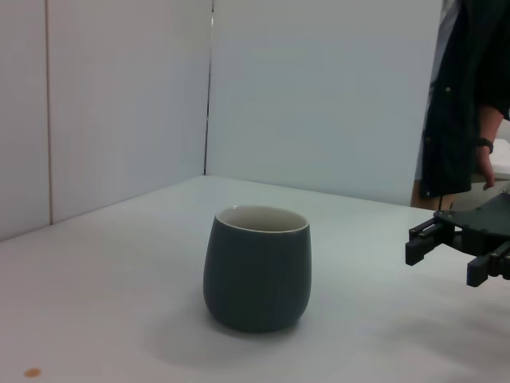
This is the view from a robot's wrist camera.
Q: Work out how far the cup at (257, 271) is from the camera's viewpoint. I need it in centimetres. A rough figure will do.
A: 38 cm
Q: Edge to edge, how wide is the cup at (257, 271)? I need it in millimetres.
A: 92 mm
